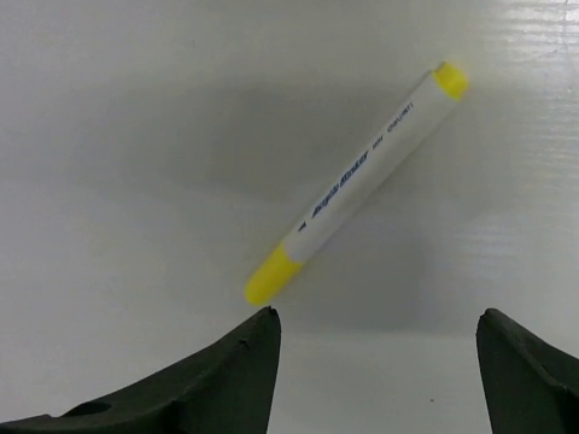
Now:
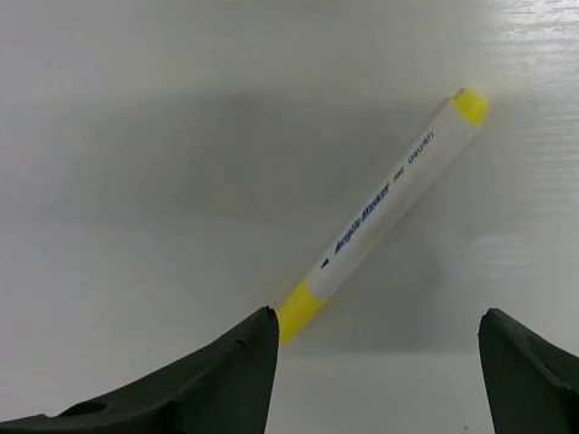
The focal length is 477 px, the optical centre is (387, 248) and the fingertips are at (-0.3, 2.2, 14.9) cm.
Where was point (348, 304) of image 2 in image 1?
[323, 269]
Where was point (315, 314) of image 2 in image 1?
[292, 276]
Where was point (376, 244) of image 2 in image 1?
[355, 210]
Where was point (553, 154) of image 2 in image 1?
[528, 134]
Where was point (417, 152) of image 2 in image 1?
[397, 121]
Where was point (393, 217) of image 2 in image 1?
[372, 184]
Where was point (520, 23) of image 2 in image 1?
[502, 2]
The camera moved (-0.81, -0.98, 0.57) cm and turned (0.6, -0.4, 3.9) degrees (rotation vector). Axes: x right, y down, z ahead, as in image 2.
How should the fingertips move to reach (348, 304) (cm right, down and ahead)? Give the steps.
In image 1: (323, 269)
Lens distortion: small
Without the rotation = (323, 269) rotated by (-0.6, 0.4, -3.9) degrees = (328, 278)
Shift in y = 278 − 304 = -26 px
Pixels from centre = 278 − 248 = 30 px
Depth = (focal length × move down − pixels from centre × move ahead) / shift = (477 × (-0.98) − 30 × 0.57) / (-26) = (-467.46 − 17.1) / (-26) = -484.56 / (-26) = 18.6 cm
Right of the camera = (x − centre x) × depth / focal length = (348 − 387) × 18.6 / 477 = -1.5 cm
Down from the camera = (y − centre y) × depth / focal length = (304 − 248) × 18.6 / 477 = 2.2 cm
Offset = (right, down, depth) − fingertips = (-1.5, 2.2, 18.6) − (-0.3, 2.2, 14.9) = (-1.2, 0.0, 3.7) cm
Between the fingers? no
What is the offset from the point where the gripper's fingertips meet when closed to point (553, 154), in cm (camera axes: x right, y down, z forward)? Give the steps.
In image 1: (528, 134)
Lens distortion: small
Without the rotation = (528, 134) rotated by (-0.6, 0.4, -3.9) degrees = (523, 130)
Shift in x = 523 − 553 = -30 px
Pixels from centre = 523 − 387 = 136 px
Depth = (focal length × move right − pixels from centre × move ahead) / shift = (477 × (-0.81) − 136 × 0.57) / (-30) = (-386.37 − 77.52) / (-30) = -463.89 / (-30) = 15.5 cm
Right of the camera = (x − centre x) × depth / focal length = (553 − 387) × 15.5 / 477 = 5.4 cm
Down from the camera = (y − centre y) × depth / focal length = (154 − 248) × 15.5 / 477 = -3.1 cm
Offset = (right, down, depth) − fingertips = (5.4, -3.1, 15.5) − (-0.3, 2.2, 14.9) = (5.7, -5.3, 0.6) cm
Between the fingers? no
